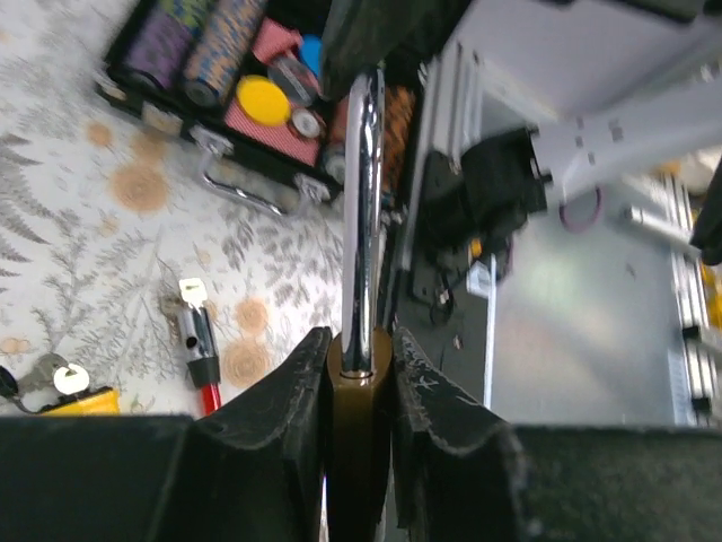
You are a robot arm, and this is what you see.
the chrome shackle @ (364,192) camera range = 10 cm
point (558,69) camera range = 71 cm
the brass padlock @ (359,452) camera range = 10 cm
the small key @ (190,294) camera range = 39 cm
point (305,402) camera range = 9 cm
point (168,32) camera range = 42 cm
